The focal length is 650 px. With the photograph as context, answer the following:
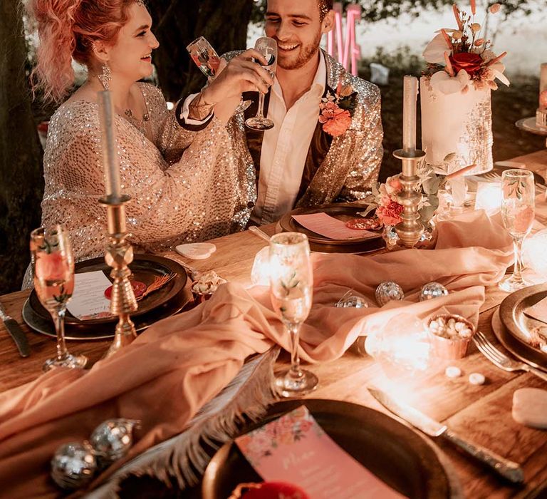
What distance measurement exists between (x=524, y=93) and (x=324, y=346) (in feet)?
20.0

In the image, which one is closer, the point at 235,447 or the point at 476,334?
the point at 235,447

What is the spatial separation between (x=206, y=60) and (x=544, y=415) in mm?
1583

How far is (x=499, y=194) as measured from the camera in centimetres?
191

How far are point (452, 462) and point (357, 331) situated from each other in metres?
0.34

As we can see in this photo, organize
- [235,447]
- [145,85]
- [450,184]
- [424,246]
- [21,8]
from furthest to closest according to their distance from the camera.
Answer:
[21,8]
[145,85]
[450,184]
[424,246]
[235,447]

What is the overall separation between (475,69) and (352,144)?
80cm

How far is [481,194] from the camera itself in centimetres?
196

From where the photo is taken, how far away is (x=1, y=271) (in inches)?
150

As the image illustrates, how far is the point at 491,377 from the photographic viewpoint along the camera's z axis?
1156mm

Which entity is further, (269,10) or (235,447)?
(269,10)

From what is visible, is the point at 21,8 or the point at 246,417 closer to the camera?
the point at 246,417

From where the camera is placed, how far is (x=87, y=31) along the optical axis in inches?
83.1

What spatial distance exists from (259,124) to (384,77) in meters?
5.20

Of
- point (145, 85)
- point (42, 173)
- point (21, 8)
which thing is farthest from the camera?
point (42, 173)

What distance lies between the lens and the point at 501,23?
650 centimetres

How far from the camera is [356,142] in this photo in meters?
2.65

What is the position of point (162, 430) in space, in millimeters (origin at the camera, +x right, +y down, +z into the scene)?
(-167, 272, 982)

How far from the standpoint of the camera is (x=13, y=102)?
3.46 meters

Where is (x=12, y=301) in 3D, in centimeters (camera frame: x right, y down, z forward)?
(-62, 12, 154)

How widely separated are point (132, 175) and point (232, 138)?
62cm

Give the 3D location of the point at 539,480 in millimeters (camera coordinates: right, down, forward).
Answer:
(369, 319, 904)

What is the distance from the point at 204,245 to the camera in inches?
70.7
